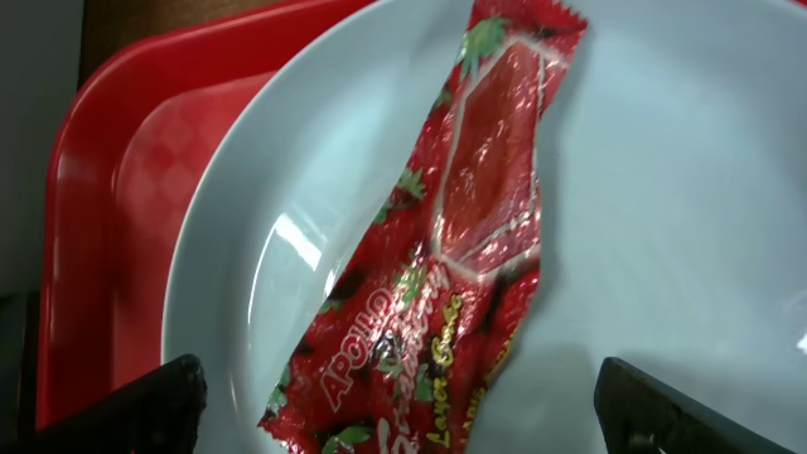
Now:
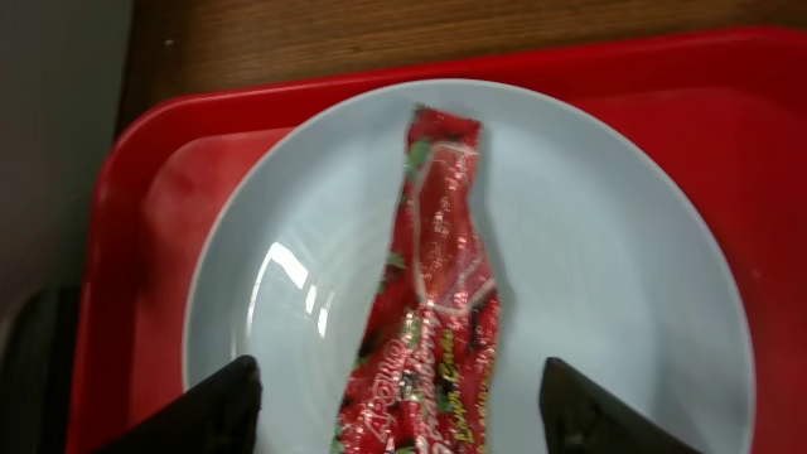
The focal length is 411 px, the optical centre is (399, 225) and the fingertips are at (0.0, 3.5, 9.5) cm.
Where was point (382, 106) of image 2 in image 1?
[435, 3]
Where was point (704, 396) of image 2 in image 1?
out of view
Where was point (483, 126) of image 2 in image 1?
[587, 27]
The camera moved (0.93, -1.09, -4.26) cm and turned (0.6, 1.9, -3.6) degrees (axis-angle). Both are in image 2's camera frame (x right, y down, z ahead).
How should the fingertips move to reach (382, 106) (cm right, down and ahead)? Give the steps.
In image 1: (435, 3)
Lens distortion: small
Corrected for the turn = (435, 3) rotated by (-0.6, -1.9, 3.6) degrees = (435, 11)
Disparity in y = 11 - 106 = -95 px
Pixels from centre = 11 - 225 = -214 px
Depth = (focal length * move down - pixels from centre * move ahead) / disparity = (411 * (-1.09) - (-214) * (-4.26)) / (-95) = (-447.99 - 911.64) / (-95) = -1359.63 / (-95) = 14.3 cm
Right of the camera = (x - centre x) * depth / focal length = (382 - 399) * 14.3 / 411 = -0.6 cm
Down from the camera = (y - centre y) * depth / focal length = (106 - 225) * 14.3 / 411 = -4.1 cm
Offset = (right, down, depth) - fingertips = (-0.6, -4.1, 14.3) - (0.0, 3.5, 9.5) = (-0.6, -7.6, 4.8) cm
Between the fingers? no
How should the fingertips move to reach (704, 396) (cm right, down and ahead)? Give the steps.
In image 1: out of view, so can't triangulate
Depth ~ 11.9 cm
Right of the camera ~ 9.0 cm
Down from the camera ~ 5.0 cm
Offset = (right, down, depth) - fingertips = (9.0, 5.0, 11.9) - (0.0, 3.5, 9.5) = (9.0, 1.5, 2.4) cm
Between the fingers? no
